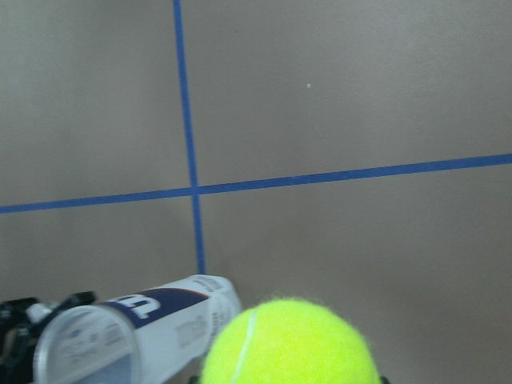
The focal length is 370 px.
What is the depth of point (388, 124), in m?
0.391
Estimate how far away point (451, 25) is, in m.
0.369
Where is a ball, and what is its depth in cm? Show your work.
Location: (285, 340)
Edges: (215, 341), (364, 341)
Size in the image = 364 − 215 = 149 px
True size ≈ 5.6 cm
Depth = focal length × true size ÷ size in the image = 370 × 5.6 ÷ 149 = 13.9 cm
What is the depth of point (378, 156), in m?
0.396
